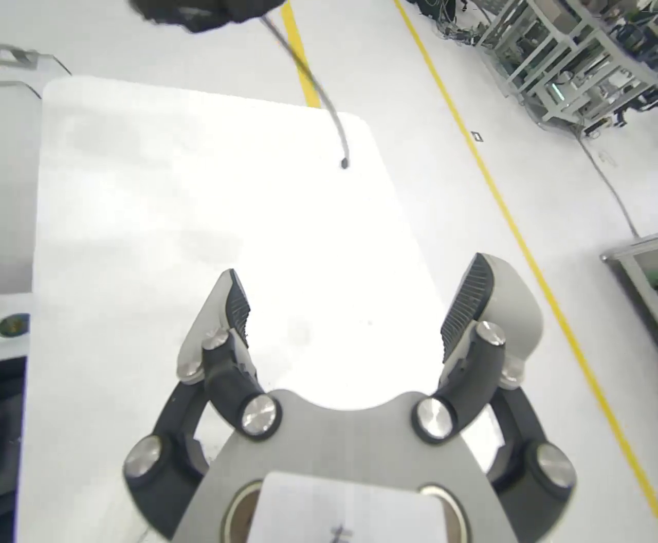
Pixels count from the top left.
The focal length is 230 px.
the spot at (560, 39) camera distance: 2.54 meters
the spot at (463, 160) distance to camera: 2.03 meters
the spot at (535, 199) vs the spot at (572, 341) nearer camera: the spot at (572, 341)
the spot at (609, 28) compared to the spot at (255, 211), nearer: the spot at (255, 211)
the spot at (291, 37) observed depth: 1.74 meters
